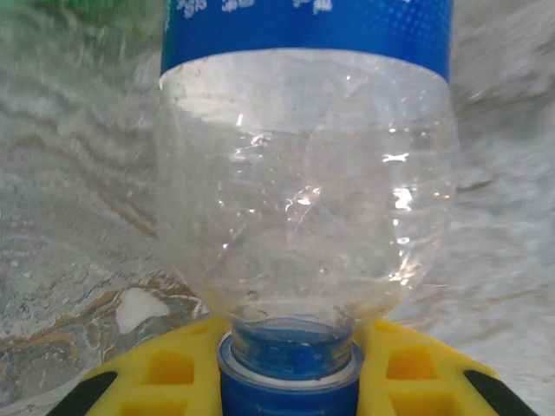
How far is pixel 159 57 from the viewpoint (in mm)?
180

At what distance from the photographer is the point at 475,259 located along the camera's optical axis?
0.680 ft

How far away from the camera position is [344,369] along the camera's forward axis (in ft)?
0.218

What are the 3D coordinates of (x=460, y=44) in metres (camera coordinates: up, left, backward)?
(0.121, -0.131, -0.248)

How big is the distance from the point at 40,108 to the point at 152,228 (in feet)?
0.253

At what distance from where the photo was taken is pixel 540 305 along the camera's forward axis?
0.697 feet

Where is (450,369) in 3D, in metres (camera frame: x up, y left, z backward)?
(-0.030, -0.031, -0.062)

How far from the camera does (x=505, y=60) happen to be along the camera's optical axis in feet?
0.844

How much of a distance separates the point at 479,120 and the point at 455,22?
0.262 ft

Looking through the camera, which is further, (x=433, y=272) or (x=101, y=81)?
(x=433, y=272)

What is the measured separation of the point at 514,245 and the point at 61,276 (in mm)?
257

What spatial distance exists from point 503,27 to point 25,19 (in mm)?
321

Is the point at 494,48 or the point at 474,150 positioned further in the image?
the point at 494,48

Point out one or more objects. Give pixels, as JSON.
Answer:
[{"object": "clear plastic bottle", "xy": [303, 217]}]

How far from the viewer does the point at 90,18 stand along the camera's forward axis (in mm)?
175

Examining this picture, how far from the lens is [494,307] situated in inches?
7.99

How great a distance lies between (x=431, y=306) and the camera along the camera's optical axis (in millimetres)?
192

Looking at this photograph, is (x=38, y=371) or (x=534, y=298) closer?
(x=38, y=371)
